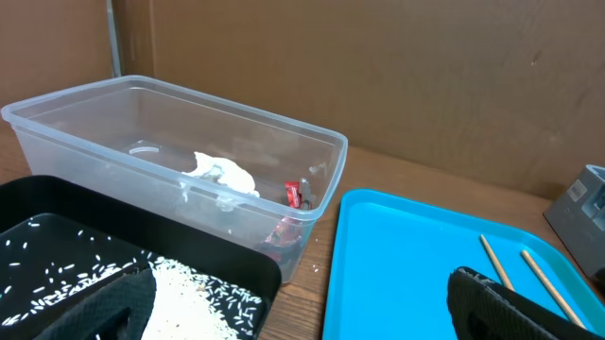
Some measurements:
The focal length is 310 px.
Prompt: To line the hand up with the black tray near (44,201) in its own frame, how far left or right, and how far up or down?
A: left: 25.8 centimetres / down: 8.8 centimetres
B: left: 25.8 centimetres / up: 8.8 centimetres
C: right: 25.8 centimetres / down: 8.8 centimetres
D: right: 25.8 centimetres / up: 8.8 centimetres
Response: A: left: 25.8 centimetres / down: 8.8 centimetres

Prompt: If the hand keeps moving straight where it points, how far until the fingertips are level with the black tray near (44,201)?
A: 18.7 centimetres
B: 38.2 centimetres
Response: A: 18.7 centimetres

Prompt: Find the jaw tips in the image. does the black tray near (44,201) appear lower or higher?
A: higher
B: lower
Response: A: higher

